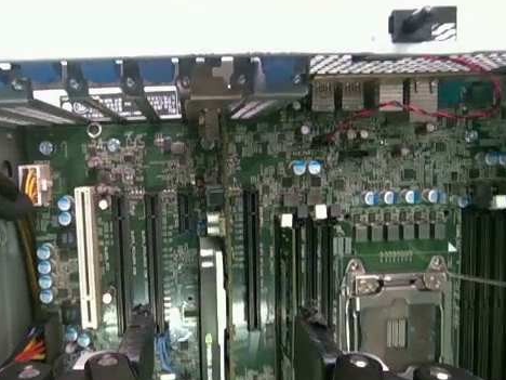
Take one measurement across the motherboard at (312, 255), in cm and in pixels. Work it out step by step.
Physical span ≈ 27.8 cm
Endpoints: (41, 280), (473, 241)
Span in the image = √((473 - 41)² + (280 - 241)²) = 434 px
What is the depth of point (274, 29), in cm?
11.5
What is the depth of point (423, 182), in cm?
27.4
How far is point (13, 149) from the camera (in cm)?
25.3
